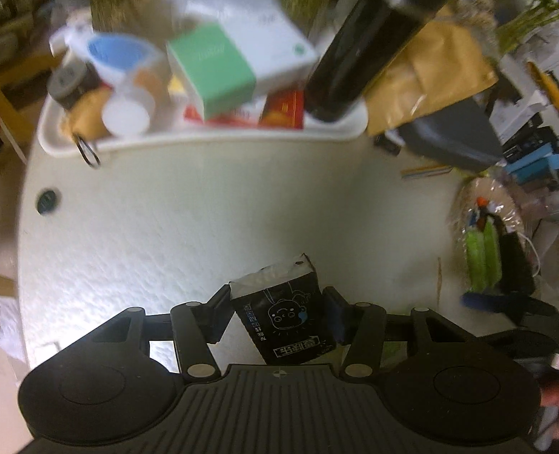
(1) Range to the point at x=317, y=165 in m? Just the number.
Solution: 0.310
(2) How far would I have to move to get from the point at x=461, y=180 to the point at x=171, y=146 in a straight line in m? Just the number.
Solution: 0.451
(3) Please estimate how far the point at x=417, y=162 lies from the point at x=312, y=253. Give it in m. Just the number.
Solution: 0.226
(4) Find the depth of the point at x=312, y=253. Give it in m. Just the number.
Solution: 0.285
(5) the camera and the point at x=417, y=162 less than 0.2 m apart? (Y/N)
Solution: N
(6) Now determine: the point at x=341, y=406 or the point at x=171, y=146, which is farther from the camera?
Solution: point at x=171, y=146
